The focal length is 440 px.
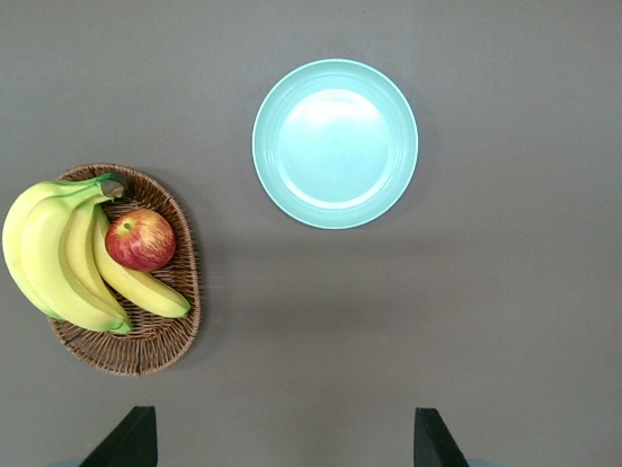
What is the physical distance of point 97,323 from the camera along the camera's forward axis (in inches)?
19.72

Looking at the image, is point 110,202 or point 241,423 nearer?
point 110,202

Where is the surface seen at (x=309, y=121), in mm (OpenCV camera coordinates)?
(-2, -137, 540)

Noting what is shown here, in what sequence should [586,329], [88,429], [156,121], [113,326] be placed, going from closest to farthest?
[113,326] < [156,121] < [586,329] < [88,429]

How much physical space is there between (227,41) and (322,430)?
1.765ft

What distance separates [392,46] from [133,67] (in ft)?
1.028

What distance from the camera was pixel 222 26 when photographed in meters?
0.527

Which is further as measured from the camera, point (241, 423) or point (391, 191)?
point (241, 423)

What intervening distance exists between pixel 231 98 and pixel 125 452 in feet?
1.570

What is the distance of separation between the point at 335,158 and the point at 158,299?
281 millimetres

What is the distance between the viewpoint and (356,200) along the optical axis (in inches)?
21.85

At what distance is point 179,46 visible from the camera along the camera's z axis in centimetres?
53.2

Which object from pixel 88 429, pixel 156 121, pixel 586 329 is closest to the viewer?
pixel 156 121

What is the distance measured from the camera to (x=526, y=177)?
1.805ft

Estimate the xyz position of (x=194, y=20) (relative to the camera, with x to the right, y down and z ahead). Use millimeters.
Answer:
(-138, -252, 526)

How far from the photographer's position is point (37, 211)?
0.461m

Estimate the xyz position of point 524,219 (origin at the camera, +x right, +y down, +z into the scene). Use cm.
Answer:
(27.6, -1.8, 56.0)

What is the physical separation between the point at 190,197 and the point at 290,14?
25.2cm

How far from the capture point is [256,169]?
0.556 m

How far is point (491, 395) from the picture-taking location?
1.995 feet

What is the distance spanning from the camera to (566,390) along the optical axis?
0.604m

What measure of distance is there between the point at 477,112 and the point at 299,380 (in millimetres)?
425
